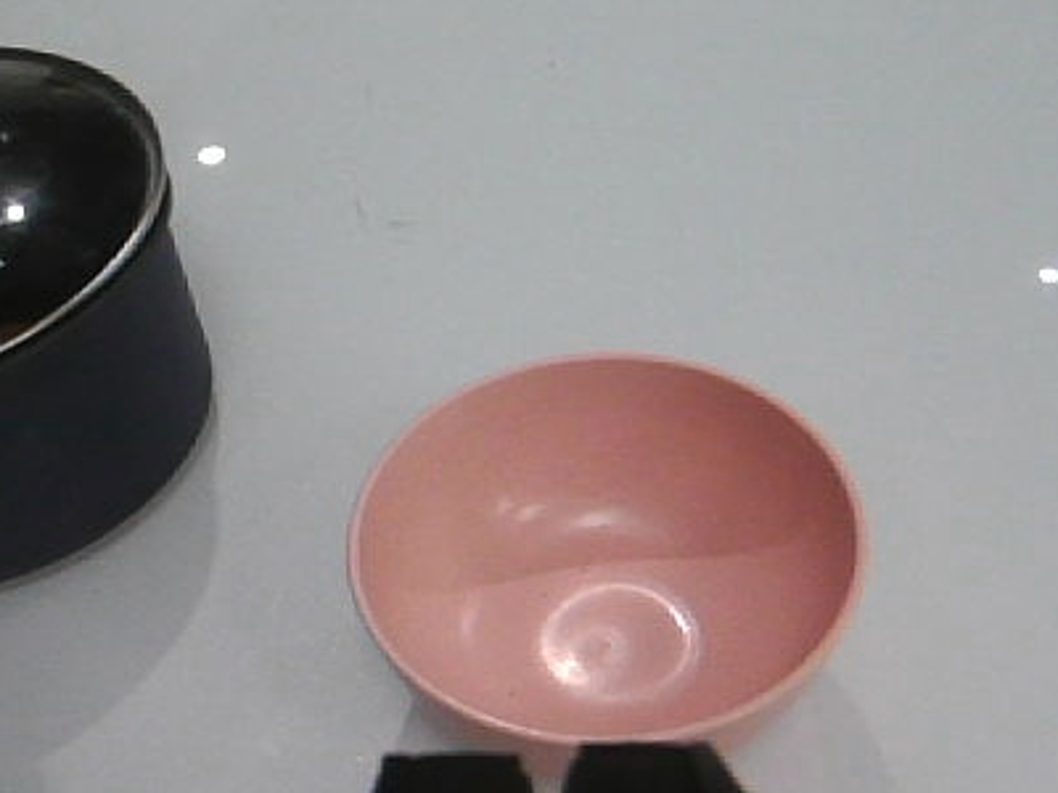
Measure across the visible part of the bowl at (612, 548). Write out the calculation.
True span ≈ 13.9 cm
Edges: (350, 549), (866, 549)
Span in the image = 866 − 350 = 516 px
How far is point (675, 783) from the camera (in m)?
0.101
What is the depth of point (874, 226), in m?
0.526
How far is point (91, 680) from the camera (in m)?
0.401
